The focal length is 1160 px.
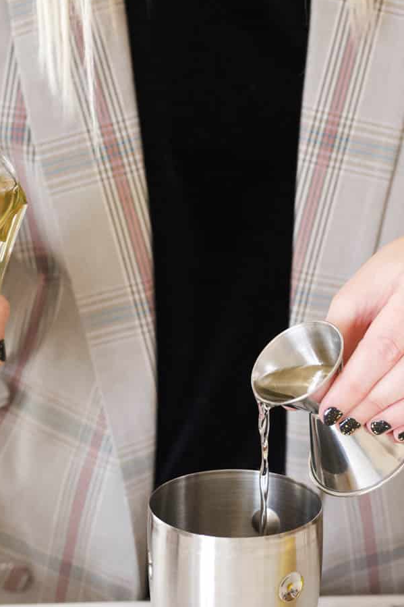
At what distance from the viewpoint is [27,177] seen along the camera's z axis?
96 cm

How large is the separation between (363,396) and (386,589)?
371mm

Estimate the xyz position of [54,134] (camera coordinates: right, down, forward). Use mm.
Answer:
(-118, -136, 943)

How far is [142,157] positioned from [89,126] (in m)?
0.05

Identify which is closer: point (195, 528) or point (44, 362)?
point (195, 528)

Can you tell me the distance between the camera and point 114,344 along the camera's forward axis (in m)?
0.95

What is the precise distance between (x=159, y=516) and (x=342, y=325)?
160mm

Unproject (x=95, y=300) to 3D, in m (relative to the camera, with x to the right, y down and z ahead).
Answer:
(-0.09, 0.00, 0.95)

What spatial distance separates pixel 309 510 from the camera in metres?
0.66

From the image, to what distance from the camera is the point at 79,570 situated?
100 cm

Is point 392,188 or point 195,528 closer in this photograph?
point 195,528

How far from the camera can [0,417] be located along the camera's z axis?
102cm

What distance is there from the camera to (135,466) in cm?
96

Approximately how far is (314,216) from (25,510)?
354 millimetres

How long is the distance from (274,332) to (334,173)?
148 mm

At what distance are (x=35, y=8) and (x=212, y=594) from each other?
0.53m

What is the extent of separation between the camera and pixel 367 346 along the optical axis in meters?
0.67

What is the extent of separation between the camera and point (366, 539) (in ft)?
3.18

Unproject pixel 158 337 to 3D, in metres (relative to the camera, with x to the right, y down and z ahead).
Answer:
(-0.04, 0.03, 0.99)

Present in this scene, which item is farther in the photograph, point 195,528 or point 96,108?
point 96,108

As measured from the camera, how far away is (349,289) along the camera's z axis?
0.72 m
